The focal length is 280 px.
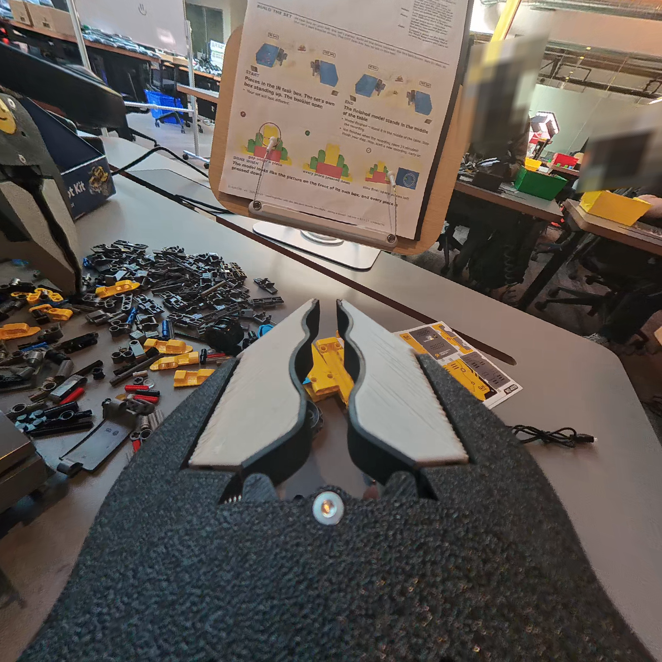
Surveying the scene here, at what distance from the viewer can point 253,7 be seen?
34.8cm

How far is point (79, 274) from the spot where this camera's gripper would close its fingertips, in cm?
27.4

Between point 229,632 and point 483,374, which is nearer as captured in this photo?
point 229,632

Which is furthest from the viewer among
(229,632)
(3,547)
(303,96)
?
(303,96)

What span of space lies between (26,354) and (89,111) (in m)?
0.188

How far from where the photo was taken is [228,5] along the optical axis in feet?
15.216

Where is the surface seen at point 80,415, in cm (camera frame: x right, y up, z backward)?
(-17.3, -5.9, -19.2)

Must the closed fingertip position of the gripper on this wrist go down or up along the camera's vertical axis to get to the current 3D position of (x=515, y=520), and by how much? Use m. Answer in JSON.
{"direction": "down", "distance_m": 0.051}

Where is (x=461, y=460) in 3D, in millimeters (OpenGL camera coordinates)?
(30, -30, -64)

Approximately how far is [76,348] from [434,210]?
1.475ft

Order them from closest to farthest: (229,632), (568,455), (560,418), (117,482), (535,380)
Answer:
(229,632) → (117,482) → (568,455) → (560,418) → (535,380)

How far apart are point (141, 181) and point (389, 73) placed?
0.504 metres

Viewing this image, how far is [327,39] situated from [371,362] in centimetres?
47.3

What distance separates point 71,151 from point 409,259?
2.101 m

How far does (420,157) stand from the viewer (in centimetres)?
39.1

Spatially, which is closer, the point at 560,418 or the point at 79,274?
the point at 79,274

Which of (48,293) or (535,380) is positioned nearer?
(48,293)

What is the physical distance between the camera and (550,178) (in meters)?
1.426

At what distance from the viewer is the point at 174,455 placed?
0.064m

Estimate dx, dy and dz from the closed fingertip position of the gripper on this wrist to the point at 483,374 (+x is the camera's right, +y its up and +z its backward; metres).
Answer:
(0.179, -0.066, -0.173)

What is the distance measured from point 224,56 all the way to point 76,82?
0.816 feet

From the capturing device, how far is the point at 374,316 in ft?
1.220

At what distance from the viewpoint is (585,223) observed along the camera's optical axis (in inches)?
45.98

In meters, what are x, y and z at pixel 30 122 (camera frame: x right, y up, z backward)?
(-0.249, 0.173, -0.230)

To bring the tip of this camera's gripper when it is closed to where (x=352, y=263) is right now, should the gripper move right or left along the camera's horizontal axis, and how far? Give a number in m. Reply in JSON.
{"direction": "right", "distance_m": 0.037}

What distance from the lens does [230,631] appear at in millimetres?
38

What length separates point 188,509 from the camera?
55 millimetres
